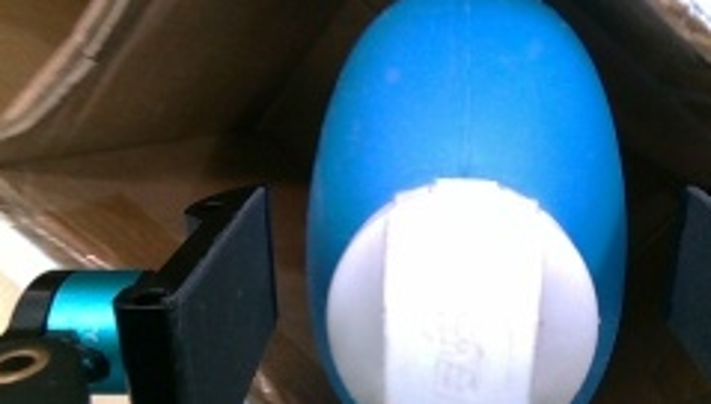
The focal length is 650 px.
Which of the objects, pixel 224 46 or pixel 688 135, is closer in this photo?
pixel 688 135

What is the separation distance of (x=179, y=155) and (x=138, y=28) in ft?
0.211

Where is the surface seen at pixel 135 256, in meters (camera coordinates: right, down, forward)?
(-0.042, 0.011, 0.129)

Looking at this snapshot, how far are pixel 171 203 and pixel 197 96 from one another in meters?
0.040

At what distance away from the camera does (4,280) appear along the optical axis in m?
0.308

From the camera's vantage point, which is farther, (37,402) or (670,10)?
(670,10)

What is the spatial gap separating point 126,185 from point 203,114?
5.6 cm

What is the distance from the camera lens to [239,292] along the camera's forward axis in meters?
0.090

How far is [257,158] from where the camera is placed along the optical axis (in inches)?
9.27

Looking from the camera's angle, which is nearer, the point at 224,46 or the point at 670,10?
the point at 670,10

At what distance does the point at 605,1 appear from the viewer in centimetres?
10.8

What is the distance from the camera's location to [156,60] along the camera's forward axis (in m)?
0.146

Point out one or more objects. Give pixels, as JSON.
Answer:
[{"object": "egg", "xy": [462, 173]}]

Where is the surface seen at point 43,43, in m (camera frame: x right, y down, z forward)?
(-0.085, -0.044, 0.186)

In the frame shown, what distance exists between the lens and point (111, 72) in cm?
13.2

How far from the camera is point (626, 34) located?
110mm

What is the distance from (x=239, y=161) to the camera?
0.220 metres
